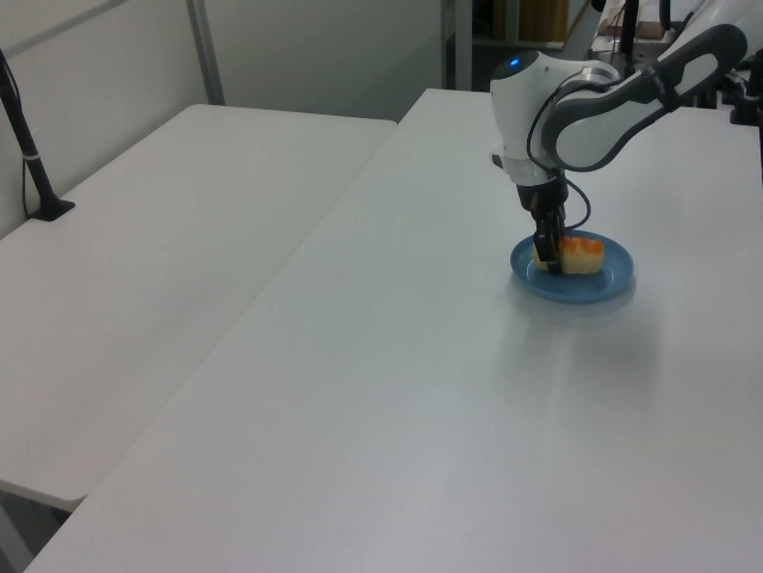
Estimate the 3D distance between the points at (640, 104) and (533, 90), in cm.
15.9
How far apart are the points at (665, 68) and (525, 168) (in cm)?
25.6
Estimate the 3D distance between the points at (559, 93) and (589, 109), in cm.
8.3
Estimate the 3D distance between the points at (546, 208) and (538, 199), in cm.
2.0
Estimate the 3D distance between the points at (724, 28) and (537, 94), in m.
0.25
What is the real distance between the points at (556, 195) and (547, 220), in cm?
4.3
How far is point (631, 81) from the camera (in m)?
0.89
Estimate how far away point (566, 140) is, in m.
0.93
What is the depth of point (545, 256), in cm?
114.8
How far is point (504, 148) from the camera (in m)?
1.08
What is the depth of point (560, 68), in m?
0.99
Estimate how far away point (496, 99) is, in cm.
102.1
